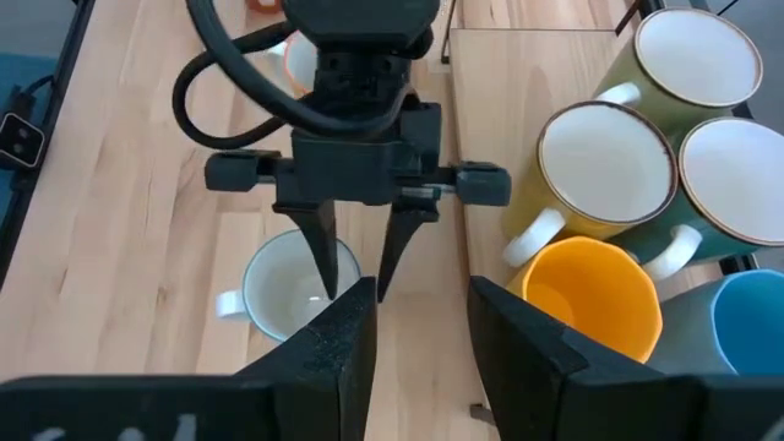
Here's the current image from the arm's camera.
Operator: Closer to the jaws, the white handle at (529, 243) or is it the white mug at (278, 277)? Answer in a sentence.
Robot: From the fingertips, the nearer of the white handle at (529, 243) and the white mug at (278, 277) is the white handle.
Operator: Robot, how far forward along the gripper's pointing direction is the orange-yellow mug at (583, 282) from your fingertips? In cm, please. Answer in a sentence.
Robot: The forward offset of the orange-yellow mug at (583, 282) from the gripper's fingertips along the approach axis is 17.5cm.
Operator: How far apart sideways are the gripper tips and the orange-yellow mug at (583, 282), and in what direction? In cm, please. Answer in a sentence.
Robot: Seen from the wrist camera, the orange-yellow mug at (583, 282) is offset from the fingertips by 14.0cm right.
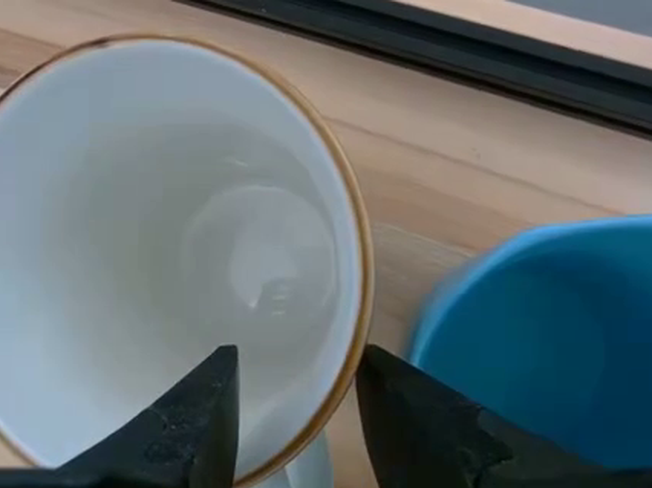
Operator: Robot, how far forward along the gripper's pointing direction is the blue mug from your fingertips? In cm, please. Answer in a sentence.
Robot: The forward offset of the blue mug from the gripper's fingertips along the approach axis is 6.2cm.
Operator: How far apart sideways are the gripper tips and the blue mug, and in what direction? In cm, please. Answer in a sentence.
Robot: Seen from the wrist camera, the blue mug is offset from the fingertips by 10.6cm right.
